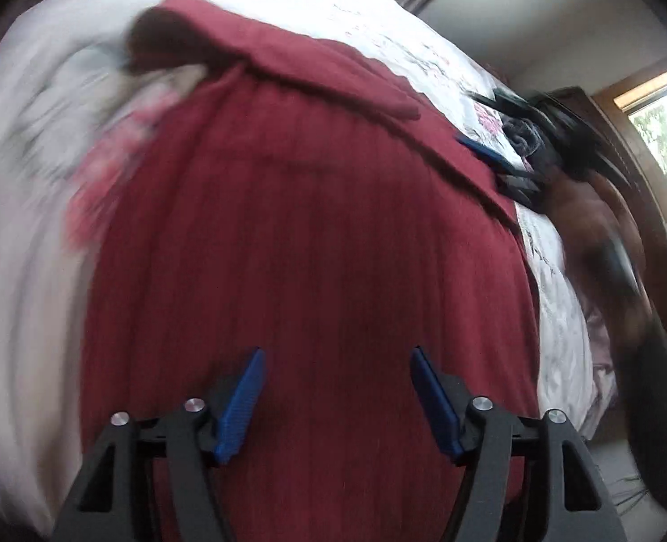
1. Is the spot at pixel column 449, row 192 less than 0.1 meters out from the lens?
No
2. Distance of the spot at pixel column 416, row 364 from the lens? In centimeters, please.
10.3 centimeters
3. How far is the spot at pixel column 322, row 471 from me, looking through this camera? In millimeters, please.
107 millimeters
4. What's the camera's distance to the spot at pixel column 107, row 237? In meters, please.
0.082 meters
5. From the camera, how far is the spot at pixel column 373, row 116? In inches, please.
8.9 inches
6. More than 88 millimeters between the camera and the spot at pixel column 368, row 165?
Yes
